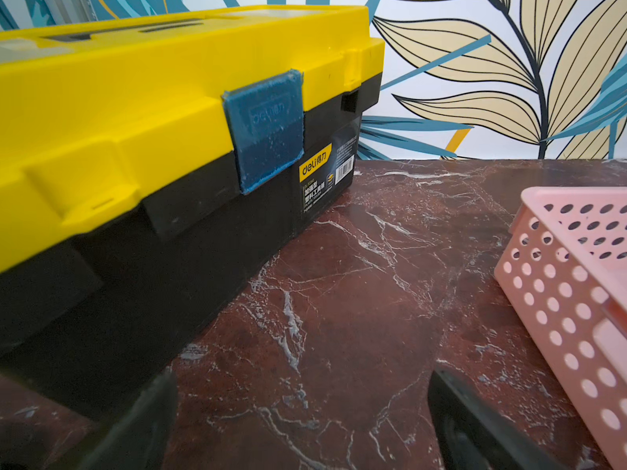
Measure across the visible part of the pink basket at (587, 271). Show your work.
True size ≈ 15.2 cm
Edges: (587, 188), (587, 427)
Size in the image = 427 - 188 = 239 px
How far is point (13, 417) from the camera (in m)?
0.176
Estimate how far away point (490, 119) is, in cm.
40.5
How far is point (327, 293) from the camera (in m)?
0.240
